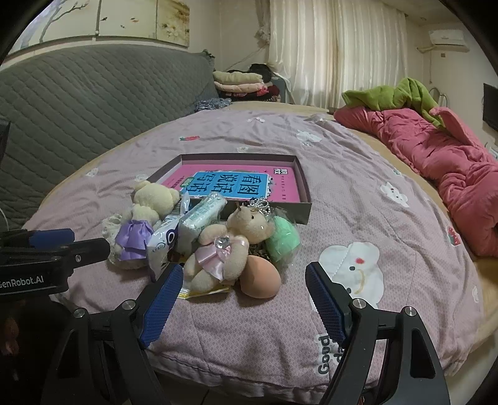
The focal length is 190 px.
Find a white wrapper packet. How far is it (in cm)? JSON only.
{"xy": [165, 245], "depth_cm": 18.3}
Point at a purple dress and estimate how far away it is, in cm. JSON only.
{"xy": [136, 239], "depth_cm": 18.9}
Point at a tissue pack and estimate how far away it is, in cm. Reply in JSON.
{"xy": [202, 218], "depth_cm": 20.8}
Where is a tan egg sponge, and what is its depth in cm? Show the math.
Pixel: (260, 277)
Endpoints: (253, 298), (268, 260)
Size in pixels = √((268 - 253)² + (298 - 260)²) = 41 px
Real size ≈ 4.0 cm
Depth = focal length · real size / size in pixels = 190 · 4.0 / 41 = 18.5 cm
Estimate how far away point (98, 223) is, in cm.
27.7
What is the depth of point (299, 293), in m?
0.192
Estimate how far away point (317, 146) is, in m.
0.558
